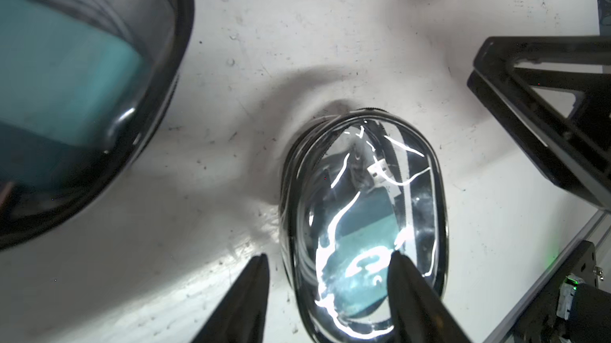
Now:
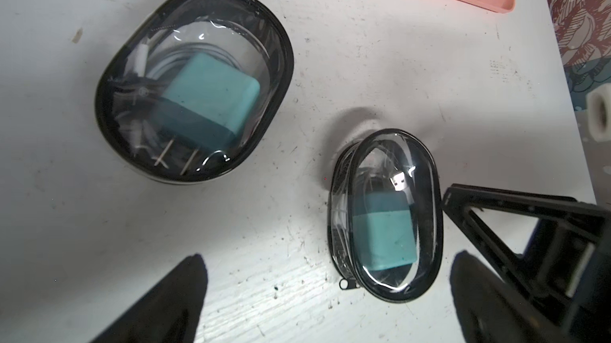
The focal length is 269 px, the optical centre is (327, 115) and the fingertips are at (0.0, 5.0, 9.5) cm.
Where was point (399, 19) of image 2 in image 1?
out of view
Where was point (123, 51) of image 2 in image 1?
out of view
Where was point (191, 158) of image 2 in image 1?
[2, 198]
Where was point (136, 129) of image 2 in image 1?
out of view
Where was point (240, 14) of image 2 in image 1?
out of view
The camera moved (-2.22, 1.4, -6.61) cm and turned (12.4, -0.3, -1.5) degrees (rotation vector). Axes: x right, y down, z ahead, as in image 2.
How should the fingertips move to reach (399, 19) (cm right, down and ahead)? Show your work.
Match in image 1: out of view, so can't triangulate
Depth: about 27.7 cm
Right of the camera: about 7.3 cm
Down from the camera: about -9.3 cm
Offset = (right, down, depth) - fingertips = (7.3, -9.3, 27.7) - (0.0, 5.0, 9.5) = (7.3, -14.3, 18.2) cm
Would closing now pinch that exact spot? no
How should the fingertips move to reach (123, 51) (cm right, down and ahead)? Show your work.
Match in image 1: out of view, so can't triangulate
Depth: about 12.1 cm
Right of the camera: about -9.2 cm
Down from the camera: about -2.7 cm
Offset = (right, down, depth) - fingertips = (-9.2, -2.7, 12.1) - (0.0, 5.0, 9.5) = (-9.2, -7.7, 2.6) cm
Would closing now pinch that exact spot? no
